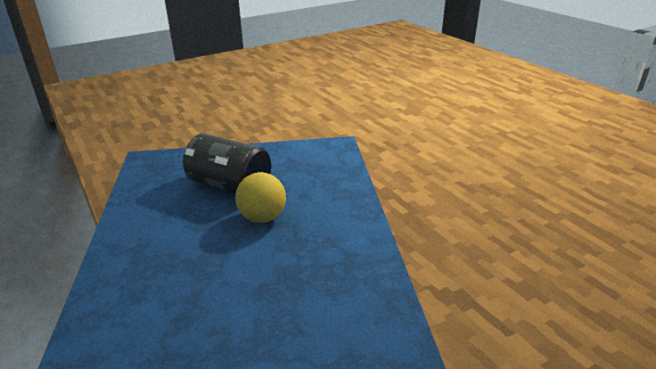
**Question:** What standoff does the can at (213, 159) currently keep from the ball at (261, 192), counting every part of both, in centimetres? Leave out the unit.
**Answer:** 0.4

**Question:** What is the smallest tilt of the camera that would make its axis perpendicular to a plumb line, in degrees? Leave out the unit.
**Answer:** 31

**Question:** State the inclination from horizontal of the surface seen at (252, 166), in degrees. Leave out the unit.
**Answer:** 89

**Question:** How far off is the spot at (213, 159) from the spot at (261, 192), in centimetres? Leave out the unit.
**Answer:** 11.1

